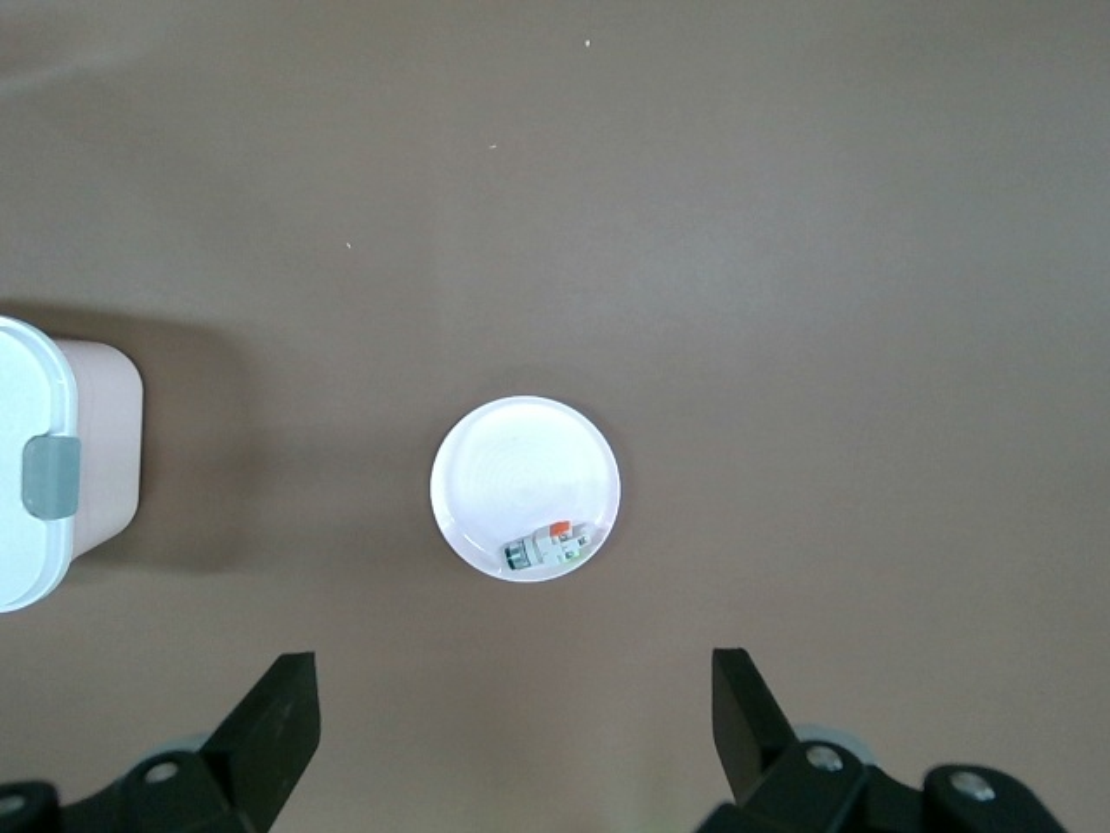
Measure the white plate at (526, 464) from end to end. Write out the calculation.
Real size ≈ 18.5 cm
Endpoints: (430, 489), (620, 489)
Apparent size = 620 - 430 = 190 px
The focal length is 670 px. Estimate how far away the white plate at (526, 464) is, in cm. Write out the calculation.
Distance = focal length · real size / apparent size = 670 · 18.5 / 190 = 65.2 cm
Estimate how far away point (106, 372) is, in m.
0.60
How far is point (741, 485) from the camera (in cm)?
66.9
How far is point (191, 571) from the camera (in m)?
0.69
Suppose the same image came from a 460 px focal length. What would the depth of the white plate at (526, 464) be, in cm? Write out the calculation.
Distance = focal length · real size / apparent size = 460 · 18.5 / 190 = 44.8 cm
